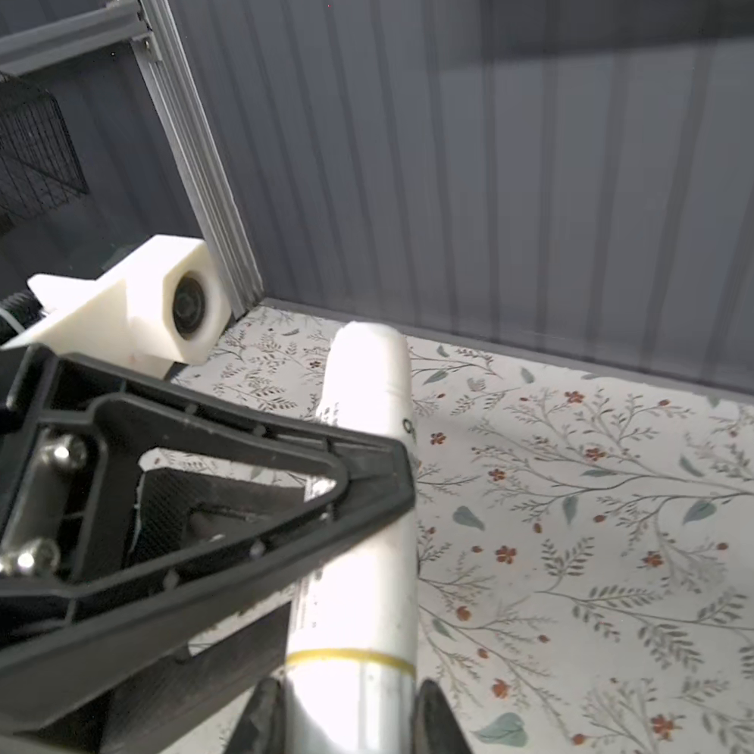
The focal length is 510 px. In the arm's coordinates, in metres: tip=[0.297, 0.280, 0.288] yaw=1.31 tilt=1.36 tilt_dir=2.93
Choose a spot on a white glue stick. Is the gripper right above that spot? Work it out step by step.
White glue stick: pixel (354, 612)
Spot straight below the gripper: (345, 708)
Gap right in the image ≈ 0.005 m
Gap up in the image ≈ 0.009 m
Image right, in the arm's axes = (cos(yaw), sin(yaw)) = (cos(1.31), sin(1.31)) = (0.258, 0.966)
Image up, in the arm's axes = (-sin(yaw), cos(yaw)) = (-0.966, 0.258)
Move = gap right × image right + gap up × image up = 0.005 × (0.258, 0.966) + 0.009 × (-0.966, 0.258) = (-0.007, 0.007) m
Target = tip + move = (0.297, 0.280) + (-0.007, 0.007) = (0.290, 0.287) m
Length of the move = √((-0.007)² + 0.007²) = 0.010 m
Lined up (within 0.02 m)? 0.010 < 0.02, so yes
